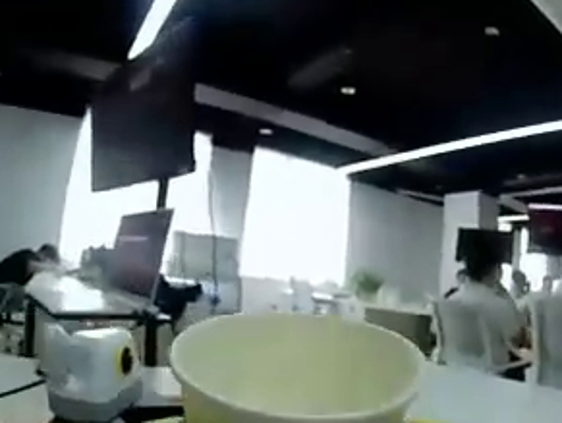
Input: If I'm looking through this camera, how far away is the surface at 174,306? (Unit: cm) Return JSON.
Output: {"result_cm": 218.2}
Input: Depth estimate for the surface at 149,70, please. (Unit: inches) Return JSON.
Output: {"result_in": 37.2}
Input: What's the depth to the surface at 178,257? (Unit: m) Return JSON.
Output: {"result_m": 4.699}
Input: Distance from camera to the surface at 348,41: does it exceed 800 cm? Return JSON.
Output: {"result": false}
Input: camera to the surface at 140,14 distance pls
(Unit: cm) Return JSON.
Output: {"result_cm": 296.2}
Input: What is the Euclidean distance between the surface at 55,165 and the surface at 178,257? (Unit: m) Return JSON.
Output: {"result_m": 1.911}
